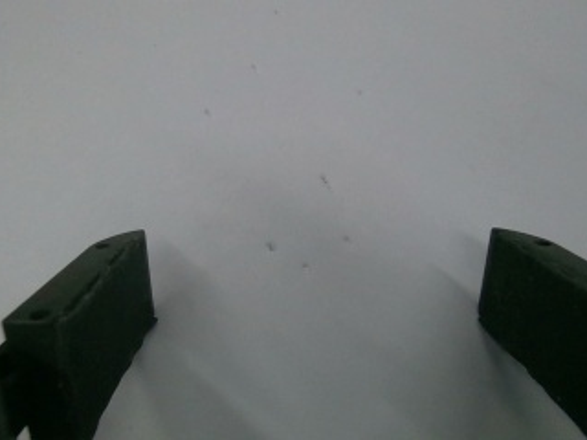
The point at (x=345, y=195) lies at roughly 13.8 cm from the camera.
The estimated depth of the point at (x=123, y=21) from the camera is 16.5 cm.
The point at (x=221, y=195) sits 13.6 cm from the camera.
